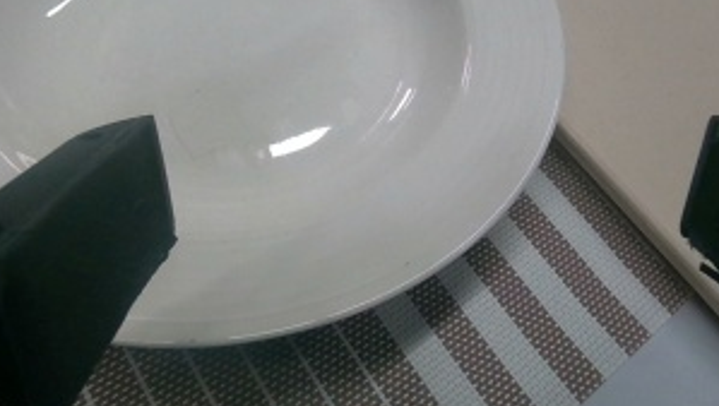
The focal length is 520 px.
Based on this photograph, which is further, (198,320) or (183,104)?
(183,104)

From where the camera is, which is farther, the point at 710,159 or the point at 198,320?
the point at 198,320

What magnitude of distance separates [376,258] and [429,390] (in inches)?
1.85

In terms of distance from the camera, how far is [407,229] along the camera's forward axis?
135mm

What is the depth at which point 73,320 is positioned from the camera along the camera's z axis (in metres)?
0.068

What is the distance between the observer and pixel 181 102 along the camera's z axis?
0.573ft

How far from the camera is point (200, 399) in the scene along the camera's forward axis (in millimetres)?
145

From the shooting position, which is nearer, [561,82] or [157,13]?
[561,82]

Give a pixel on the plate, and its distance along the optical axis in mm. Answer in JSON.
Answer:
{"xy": [246, 99], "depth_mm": 177}

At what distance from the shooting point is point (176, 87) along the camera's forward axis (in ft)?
0.579

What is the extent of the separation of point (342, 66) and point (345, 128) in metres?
0.027

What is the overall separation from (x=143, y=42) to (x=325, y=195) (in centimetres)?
8.6

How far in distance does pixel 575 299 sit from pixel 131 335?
128mm

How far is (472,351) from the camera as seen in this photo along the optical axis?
0.508 feet

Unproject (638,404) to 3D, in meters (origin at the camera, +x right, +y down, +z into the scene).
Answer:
(0.084, 0.061, 0.152)

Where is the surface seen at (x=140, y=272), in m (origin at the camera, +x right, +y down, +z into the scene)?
(-0.033, 0.010, 0.081)

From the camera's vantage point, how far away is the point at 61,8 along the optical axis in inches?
7.09

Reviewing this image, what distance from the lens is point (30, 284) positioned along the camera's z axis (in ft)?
0.201

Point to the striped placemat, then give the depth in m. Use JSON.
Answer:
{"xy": [462, 373], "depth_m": 0.152}
